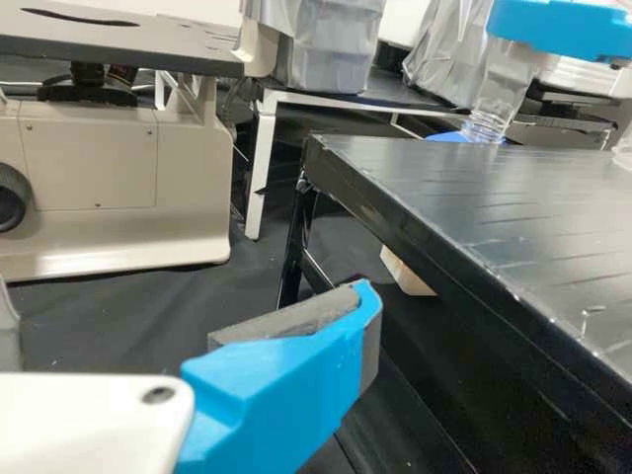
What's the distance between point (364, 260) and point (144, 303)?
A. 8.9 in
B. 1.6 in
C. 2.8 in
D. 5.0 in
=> A
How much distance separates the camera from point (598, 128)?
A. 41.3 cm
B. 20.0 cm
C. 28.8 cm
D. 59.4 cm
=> D
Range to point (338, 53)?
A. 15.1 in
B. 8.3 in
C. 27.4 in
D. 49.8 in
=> A
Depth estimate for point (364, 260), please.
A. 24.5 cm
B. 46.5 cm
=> B
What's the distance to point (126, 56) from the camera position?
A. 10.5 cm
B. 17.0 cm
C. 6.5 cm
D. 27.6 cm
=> D
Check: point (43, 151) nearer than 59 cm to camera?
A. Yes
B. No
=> A
